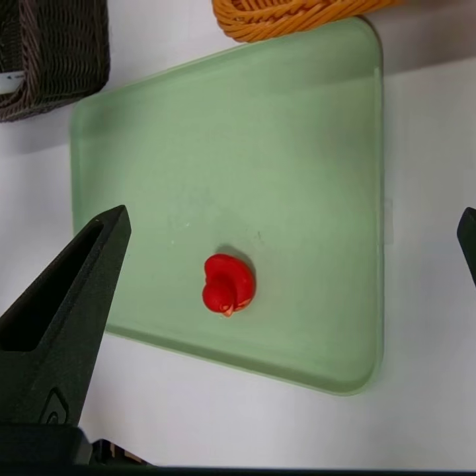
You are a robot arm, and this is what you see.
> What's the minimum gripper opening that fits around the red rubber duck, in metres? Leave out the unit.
0.040
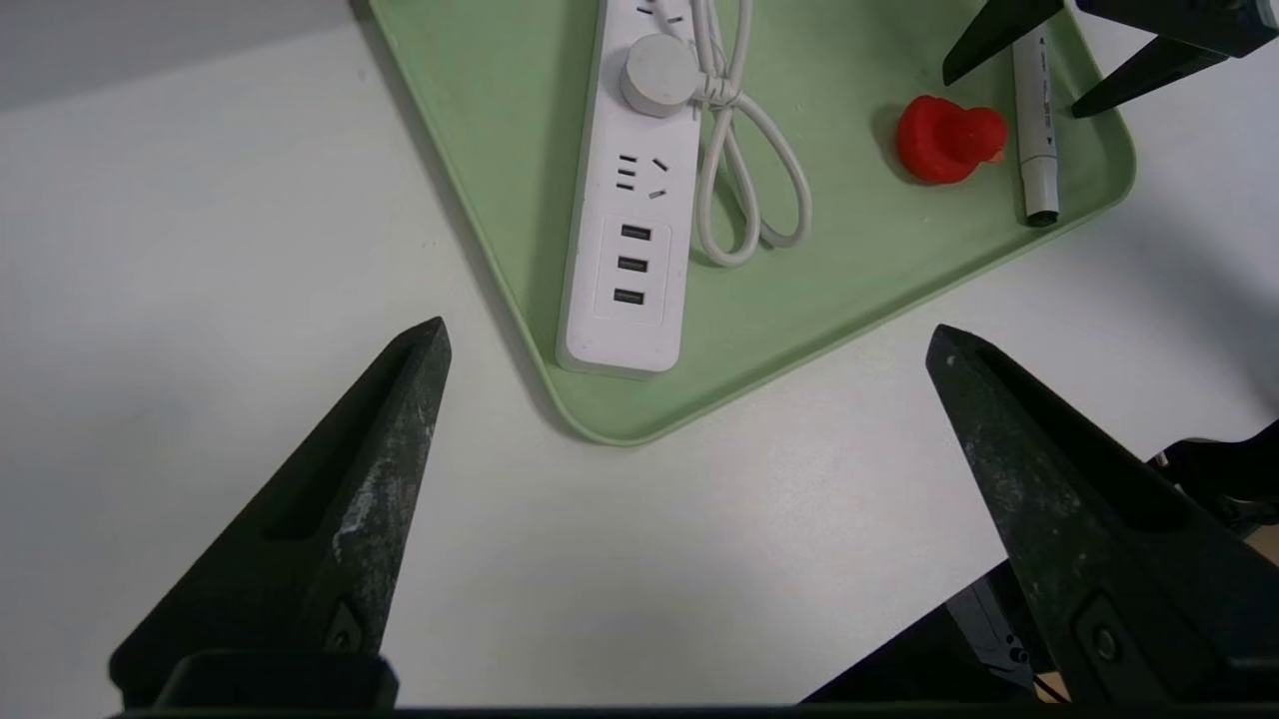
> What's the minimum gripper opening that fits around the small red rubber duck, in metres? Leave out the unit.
0.051
